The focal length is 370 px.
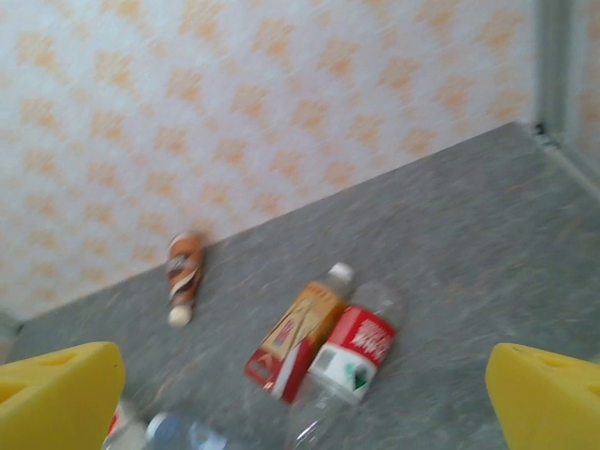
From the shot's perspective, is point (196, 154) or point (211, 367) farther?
point (196, 154)

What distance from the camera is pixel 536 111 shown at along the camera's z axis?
58.0 centimetres

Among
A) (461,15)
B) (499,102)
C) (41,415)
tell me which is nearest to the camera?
(41,415)

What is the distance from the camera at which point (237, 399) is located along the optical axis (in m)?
0.481

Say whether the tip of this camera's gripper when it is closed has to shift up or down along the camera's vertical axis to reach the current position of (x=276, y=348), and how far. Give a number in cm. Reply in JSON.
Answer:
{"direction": "down", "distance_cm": 11.4}

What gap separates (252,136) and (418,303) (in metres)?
0.352

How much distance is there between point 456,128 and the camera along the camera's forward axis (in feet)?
1.969

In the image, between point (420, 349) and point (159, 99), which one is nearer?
point (420, 349)

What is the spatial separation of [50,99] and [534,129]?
0.737m

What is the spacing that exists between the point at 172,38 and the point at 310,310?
0.397m

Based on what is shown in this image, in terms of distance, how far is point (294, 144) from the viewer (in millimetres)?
601

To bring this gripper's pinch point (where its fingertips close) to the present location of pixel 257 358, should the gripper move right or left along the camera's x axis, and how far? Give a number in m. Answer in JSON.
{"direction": "left", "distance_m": 0.056}

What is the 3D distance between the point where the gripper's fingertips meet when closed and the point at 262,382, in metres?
0.355

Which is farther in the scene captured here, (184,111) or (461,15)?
(184,111)

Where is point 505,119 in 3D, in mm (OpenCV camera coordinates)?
(330, -167, 594)

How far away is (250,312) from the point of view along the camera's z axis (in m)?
0.571

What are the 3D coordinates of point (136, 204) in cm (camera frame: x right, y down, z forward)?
(-30.4, -3.1, 66.3)

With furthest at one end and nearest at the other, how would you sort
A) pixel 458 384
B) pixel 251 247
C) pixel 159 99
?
1. pixel 251 247
2. pixel 159 99
3. pixel 458 384

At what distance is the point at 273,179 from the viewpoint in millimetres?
645

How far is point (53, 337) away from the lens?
75.2cm

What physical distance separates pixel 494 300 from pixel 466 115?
1.019 feet

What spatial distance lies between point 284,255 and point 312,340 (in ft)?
0.690

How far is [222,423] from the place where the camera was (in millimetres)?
469

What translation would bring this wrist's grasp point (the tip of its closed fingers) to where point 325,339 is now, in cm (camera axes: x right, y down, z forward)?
(2.6, 10.8, 35.1)

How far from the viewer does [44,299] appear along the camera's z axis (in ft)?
2.717

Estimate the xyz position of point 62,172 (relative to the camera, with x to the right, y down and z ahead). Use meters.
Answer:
(-0.404, -0.082, 0.608)

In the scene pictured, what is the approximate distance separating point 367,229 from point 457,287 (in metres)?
0.172
